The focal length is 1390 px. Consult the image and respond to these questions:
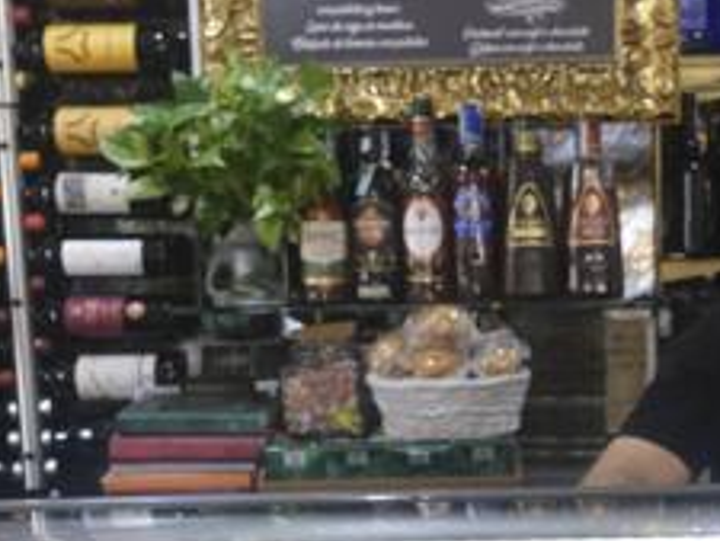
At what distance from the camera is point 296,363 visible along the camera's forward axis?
306 centimetres

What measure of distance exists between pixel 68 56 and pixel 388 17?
891mm

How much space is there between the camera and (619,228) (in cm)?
308

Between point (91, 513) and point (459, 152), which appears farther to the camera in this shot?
point (459, 152)

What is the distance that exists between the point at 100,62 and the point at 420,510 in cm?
253

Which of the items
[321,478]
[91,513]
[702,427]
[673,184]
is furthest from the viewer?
[673,184]

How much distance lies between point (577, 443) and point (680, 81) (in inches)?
35.6

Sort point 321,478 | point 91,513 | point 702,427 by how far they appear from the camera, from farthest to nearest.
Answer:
point 321,478 → point 702,427 → point 91,513

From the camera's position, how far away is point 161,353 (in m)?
3.90

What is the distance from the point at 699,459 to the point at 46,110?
2.36 meters

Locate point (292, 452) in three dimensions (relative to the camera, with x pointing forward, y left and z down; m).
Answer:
(2.99, 0.14, 0.39)

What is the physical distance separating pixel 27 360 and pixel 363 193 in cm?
121

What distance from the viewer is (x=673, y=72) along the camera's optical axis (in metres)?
3.29

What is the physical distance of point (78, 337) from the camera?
397 cm

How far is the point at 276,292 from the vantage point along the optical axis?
125 inches

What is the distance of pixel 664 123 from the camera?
341 centimetres

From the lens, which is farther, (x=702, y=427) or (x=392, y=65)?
(x=392, y=65)

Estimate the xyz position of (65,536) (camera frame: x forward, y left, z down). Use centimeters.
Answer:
(152, 31, 28)

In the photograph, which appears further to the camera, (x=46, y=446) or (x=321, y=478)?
(x=46, y=446)

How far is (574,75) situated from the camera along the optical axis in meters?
3.35

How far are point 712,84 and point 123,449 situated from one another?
1.61 metres

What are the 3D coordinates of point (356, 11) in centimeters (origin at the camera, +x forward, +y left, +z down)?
(347, 0, -62)

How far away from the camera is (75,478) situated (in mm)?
4016
